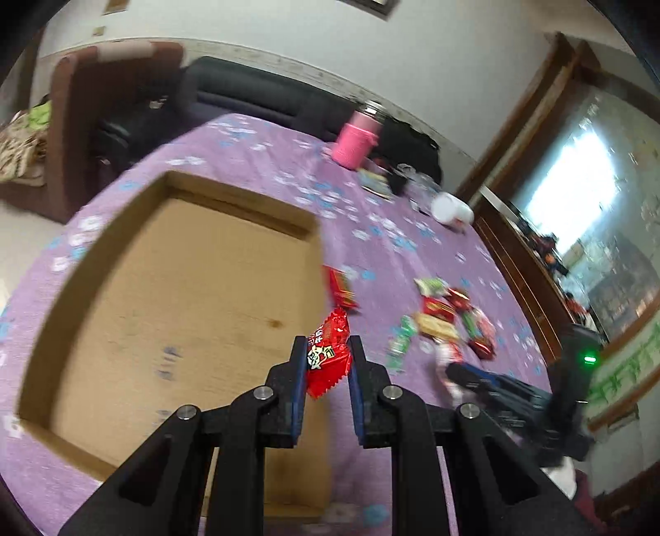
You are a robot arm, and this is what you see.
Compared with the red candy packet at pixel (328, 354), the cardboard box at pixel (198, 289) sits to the left in the photo.
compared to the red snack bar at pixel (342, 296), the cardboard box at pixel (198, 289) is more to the left in this shot.
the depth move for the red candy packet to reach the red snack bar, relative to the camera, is farther
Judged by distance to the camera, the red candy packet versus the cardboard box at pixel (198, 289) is closer.
